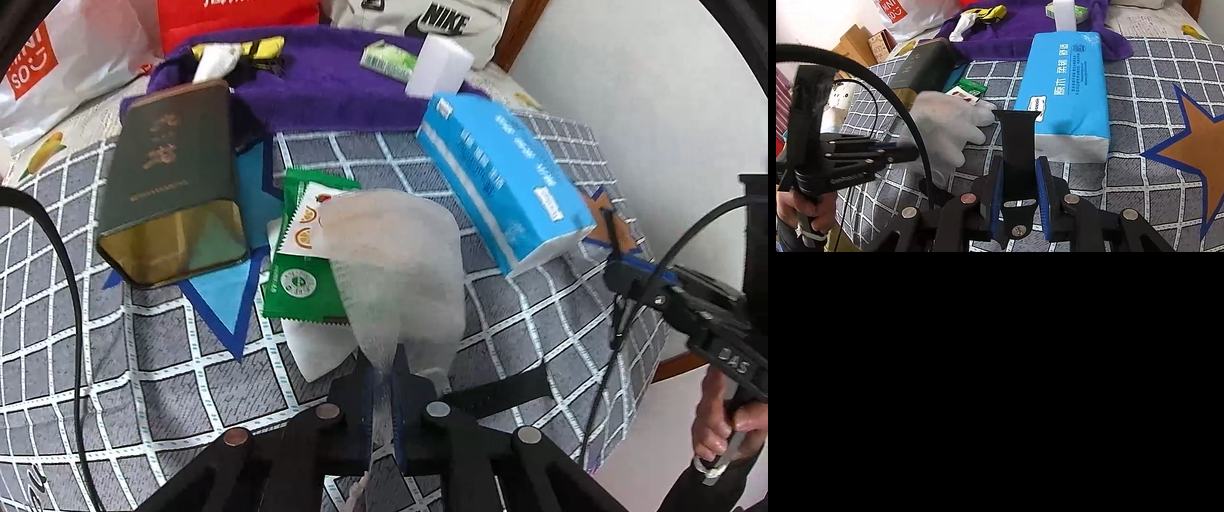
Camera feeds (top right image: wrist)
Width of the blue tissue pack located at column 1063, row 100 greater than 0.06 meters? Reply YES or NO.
YES
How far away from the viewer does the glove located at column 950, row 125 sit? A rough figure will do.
21 centimeters
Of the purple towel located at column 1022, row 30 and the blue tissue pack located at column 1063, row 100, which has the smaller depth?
the blue tissue pack
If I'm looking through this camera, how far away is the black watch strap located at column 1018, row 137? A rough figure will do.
12 centimeters
